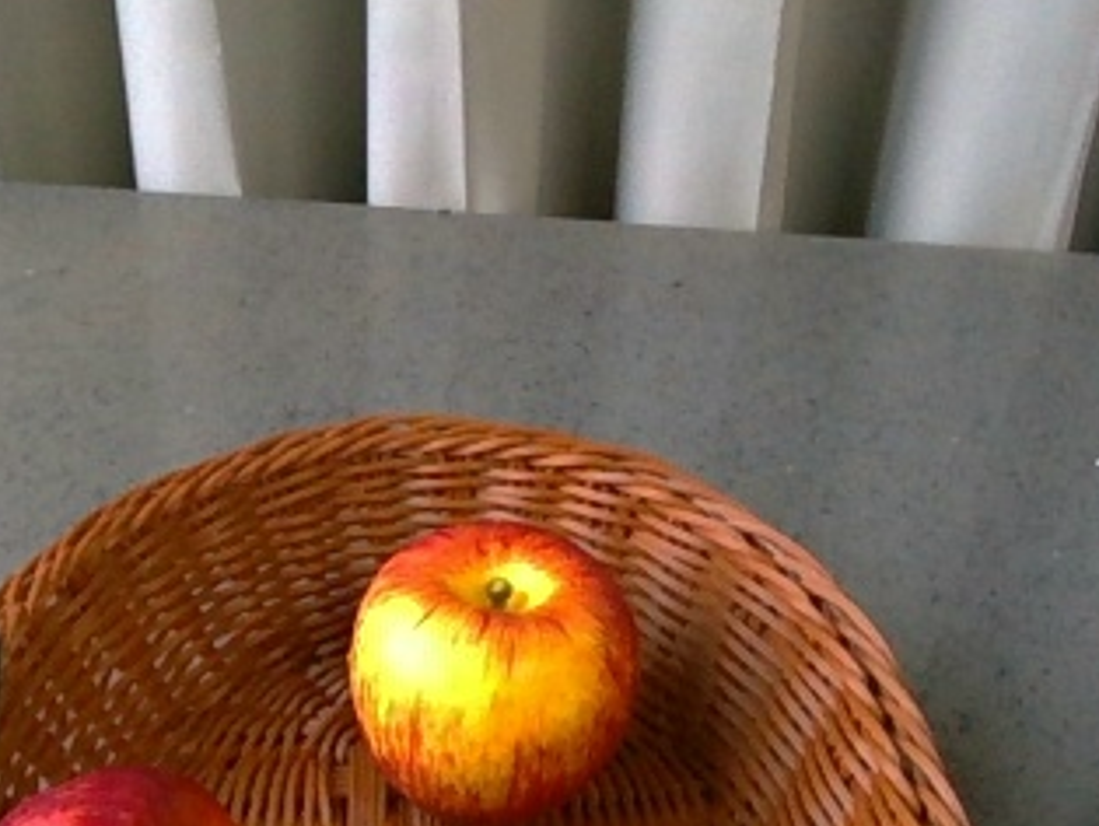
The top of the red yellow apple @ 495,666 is 8.3 centimeters above the table.
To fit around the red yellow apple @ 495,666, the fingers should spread 7.1 centimeters.
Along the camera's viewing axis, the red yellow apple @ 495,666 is 33.1 centimeters out.
